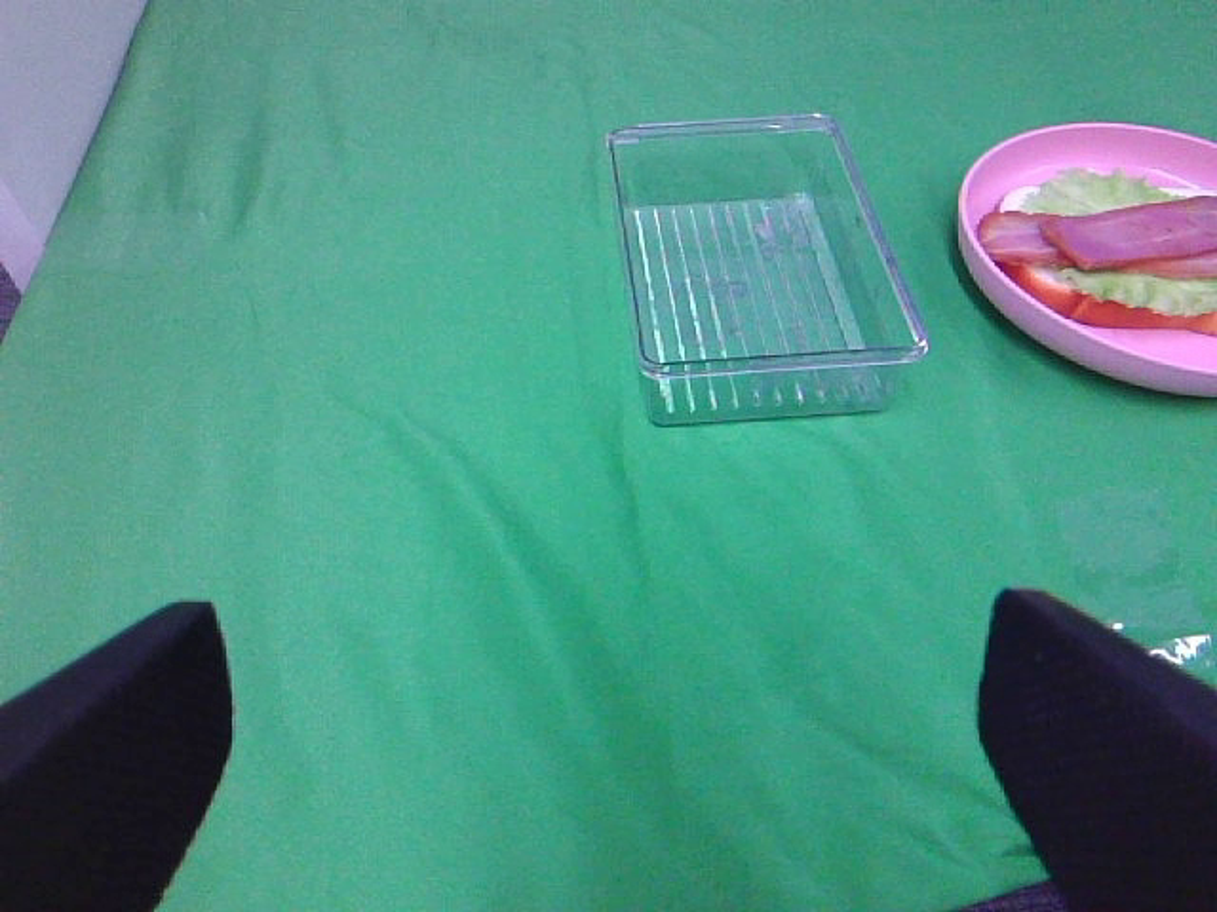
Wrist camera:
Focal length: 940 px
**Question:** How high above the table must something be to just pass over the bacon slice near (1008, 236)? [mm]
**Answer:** 33

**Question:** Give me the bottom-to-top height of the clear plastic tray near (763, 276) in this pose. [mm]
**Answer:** 45

